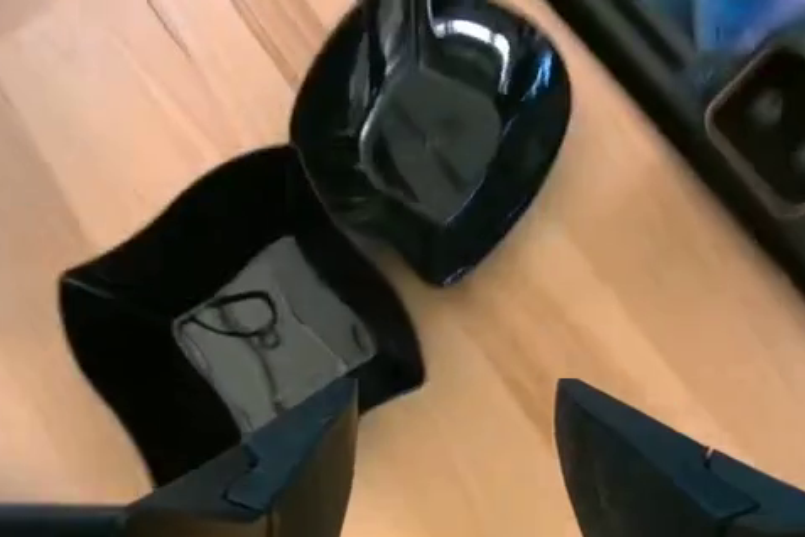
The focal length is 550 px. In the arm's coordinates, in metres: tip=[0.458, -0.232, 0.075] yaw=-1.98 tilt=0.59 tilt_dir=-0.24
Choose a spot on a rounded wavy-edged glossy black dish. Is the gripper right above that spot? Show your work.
Rounded wavy-edged glossy black dish: pixel (443, 247)
Going straight down, the gripper lands at: (464, 419)
Gap right in the image ~ -0.005 m
Gap up in the image ~ 0.051 m
Image right, in the arm's axes = (cos(yaw), sin(yaw)) = (cos(-1.98), sin(-1.98)) = (-0.398, -0.917)
Image up, in the arm's axes = (-sin(yaw), cos(yaw)) = (0.917, -0.398)
Move = gap right * image right + gap up * image up = -0.005 * (-0.398, -0.917) + 0.051 * (0.917, -0.398) = (0.049, -0.016) m
Goal = tip + move = (0.458, -0.232) + (0.049, -0.016) = (0.507, -0.248) m
Distance to move = sqrt(0.049**2 + (-0.016)**2) = 0.052 m
Lined up (within 0.02 m)? 0.052 >= 0.02, so no
